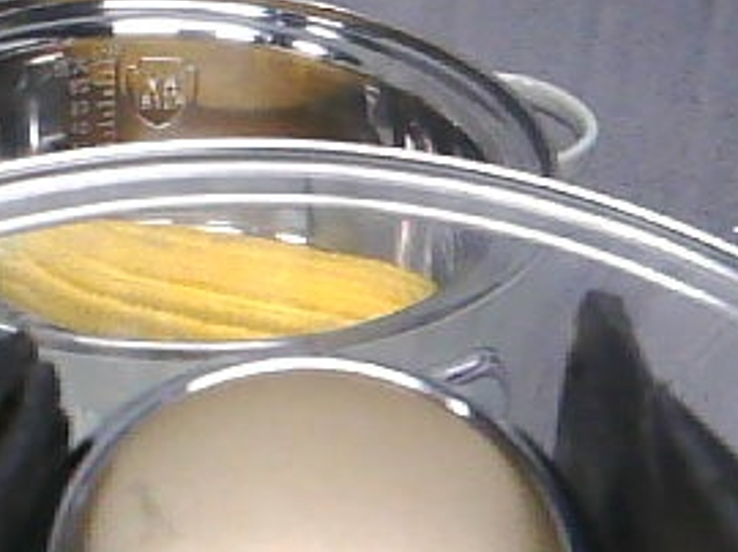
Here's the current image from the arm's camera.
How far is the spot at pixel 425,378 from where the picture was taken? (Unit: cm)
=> I'd estimate 10.9 cm.
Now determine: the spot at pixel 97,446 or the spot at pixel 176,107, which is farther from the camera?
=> The spot at pixel 176,107, I'd say.
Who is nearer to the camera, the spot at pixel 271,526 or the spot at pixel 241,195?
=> I'd say the spot at pixel 271,526.
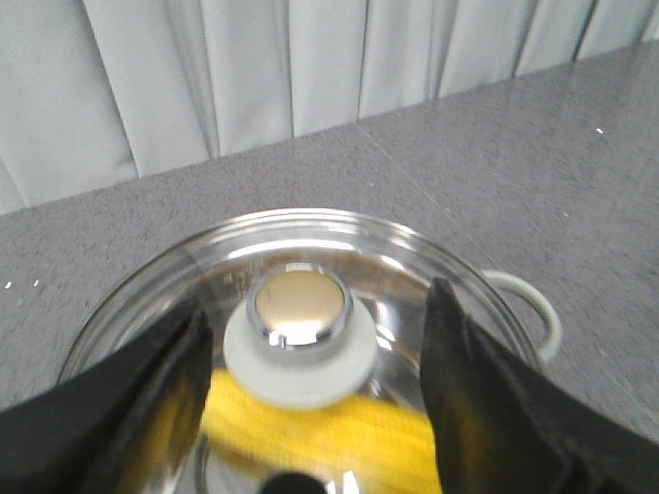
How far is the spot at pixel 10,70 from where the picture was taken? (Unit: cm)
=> I'd estimate 44.8 cm.
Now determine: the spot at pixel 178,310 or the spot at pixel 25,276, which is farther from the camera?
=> The spot at pixel 25,276, I'd say.
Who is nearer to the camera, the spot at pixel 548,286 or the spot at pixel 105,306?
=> I'd say the spot at pixel 105,306.
